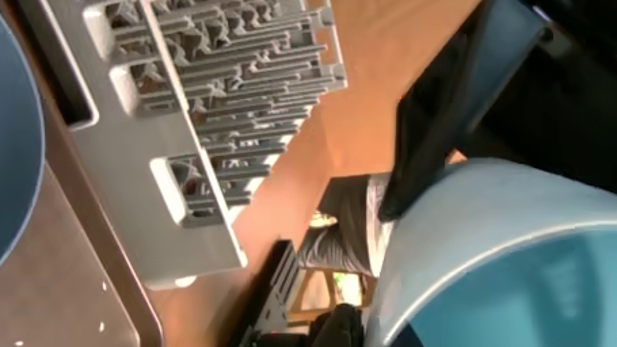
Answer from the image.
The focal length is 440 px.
The actual distance between pixel <82, 102> and pixel <323, 168> is close to 65.0 centimetres.
From the camera's viewpoint, the closer of pixel <247, 182> and pixel <133, 288> is pixel <133, 288>.
From pixel <247, 182> to pixel <294, 49> it is 27.1 centimetres.
